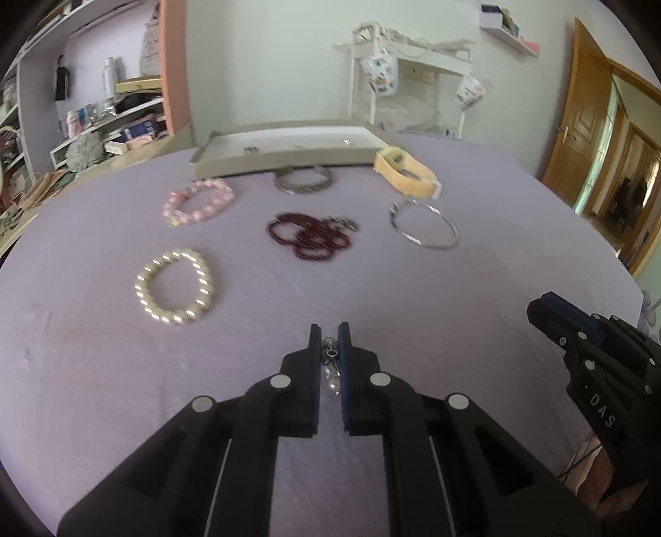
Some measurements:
Which of the spot at pixel 269,287 and the shallow beige jewelry tray at 285,159 is the camera farther from?
Answer: the shallow beige jewelry tray at 285,159
Given the purple cloth at 496,269 and the dangling pearl earring at 331,364, return the one farther from the camera.
Answer: the purple cloth
Not the pixel distance, the real one: how far is the dangling pearl earring at 331,364 from the purple cloth at 496,269? Round it.
Answer: ~18 centimetres
Camera distance of the spot at pixel 115,235? Round it.
Answer: ~20 centimetres
How much distance separates the camera from the spot at pixel 239,279? Round it.
Answer: ~17 centimetres
Is the camera more than 14 centimetres away from the spot at pixel 324,183? True or false?
Answer: true
Give me the range from the camera to the spot at pixel 283,452. Round it.
Answer: ~10 centimetres
Estimate the distance from the camera to the spot at pixel 395,79. Round it.
Answer: ~51 centimetres
